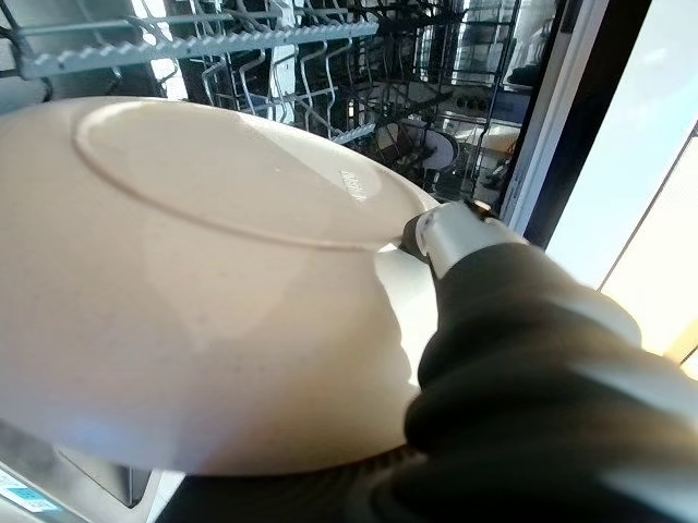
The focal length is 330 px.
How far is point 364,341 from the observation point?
0.084 meters

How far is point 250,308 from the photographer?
0.081 meters

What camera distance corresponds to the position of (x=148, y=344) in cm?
7.2

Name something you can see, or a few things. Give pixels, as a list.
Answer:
- wire rack [326,64]

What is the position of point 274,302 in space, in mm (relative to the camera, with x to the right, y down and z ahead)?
(-18, 9, 84)

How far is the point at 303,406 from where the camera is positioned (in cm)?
7.3

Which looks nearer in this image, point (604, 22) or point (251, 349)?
point (251, 349)

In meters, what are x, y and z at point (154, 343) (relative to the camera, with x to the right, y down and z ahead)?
(-0.041, 0.016, 0.072)

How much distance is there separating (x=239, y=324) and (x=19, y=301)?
4.6 centimetres

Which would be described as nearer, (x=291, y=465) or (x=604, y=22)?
(x=291, y=465)

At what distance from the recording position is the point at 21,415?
6.3 centimetres

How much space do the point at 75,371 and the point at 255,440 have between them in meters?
0.039

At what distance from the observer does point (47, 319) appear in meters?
0.070

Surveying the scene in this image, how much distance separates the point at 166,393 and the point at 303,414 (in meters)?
0.029

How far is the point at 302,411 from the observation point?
73 millimetres

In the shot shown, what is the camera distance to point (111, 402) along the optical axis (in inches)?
2.63

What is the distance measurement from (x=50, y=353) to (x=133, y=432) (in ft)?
0.077
